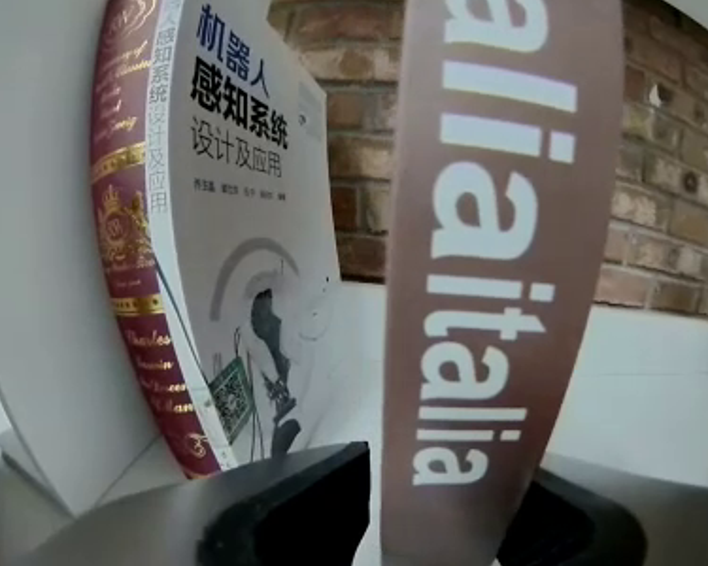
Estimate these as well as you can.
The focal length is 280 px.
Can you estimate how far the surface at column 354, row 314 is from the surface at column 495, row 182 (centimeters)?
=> They're about 26.2 centimeters apart.
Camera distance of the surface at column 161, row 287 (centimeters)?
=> Roughly 9.7 centimeters from the viewpoint.
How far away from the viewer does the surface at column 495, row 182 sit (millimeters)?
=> It's 33 millimeters away.
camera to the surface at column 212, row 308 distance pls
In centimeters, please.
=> Maybe 11.4 centimeters.
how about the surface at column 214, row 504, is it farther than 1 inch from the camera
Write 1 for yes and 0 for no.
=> 1
